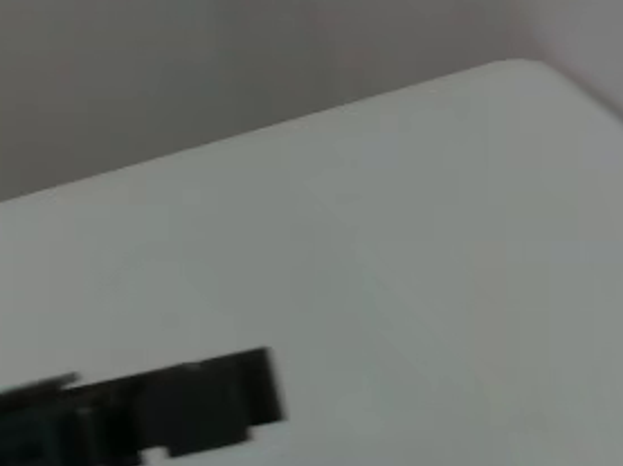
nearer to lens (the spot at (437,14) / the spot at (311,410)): The spot at (311,410)
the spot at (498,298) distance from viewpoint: 61cm
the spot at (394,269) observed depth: 64cm
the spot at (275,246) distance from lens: 68cm
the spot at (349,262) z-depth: 65cm
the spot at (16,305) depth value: 67cm
